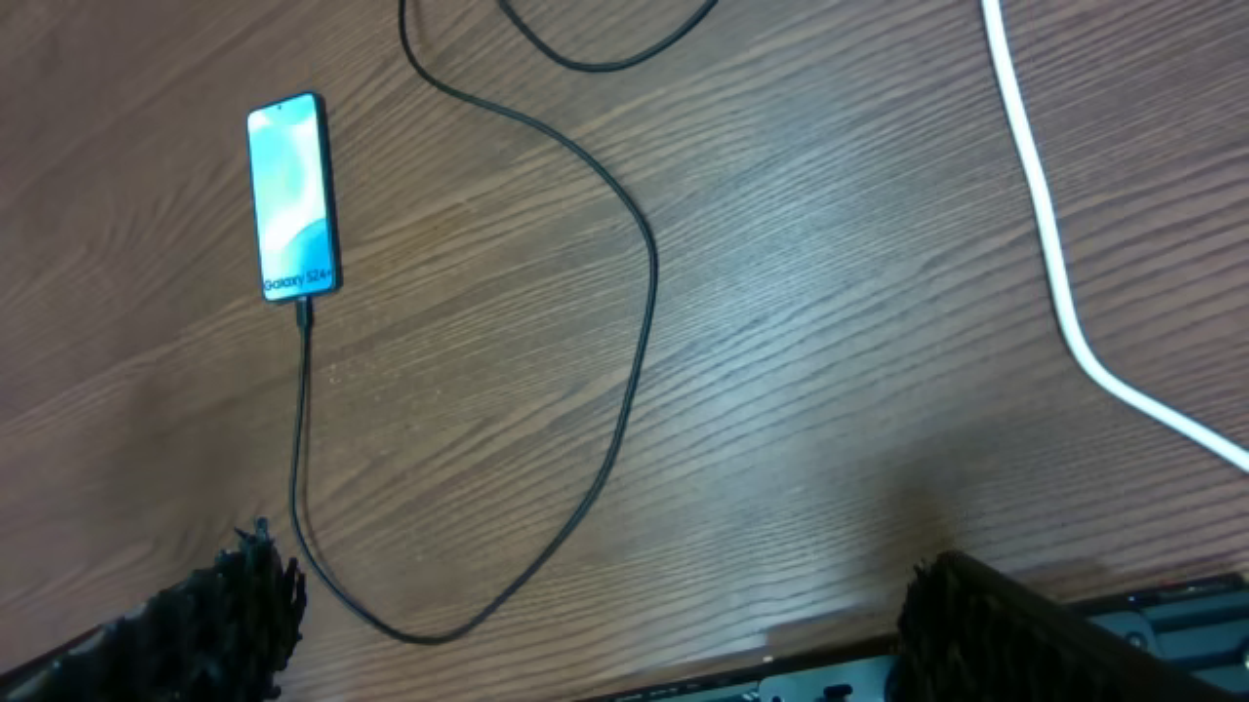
Estimate the actual length of the phone. In metres, please. Answer: 0.155 metres
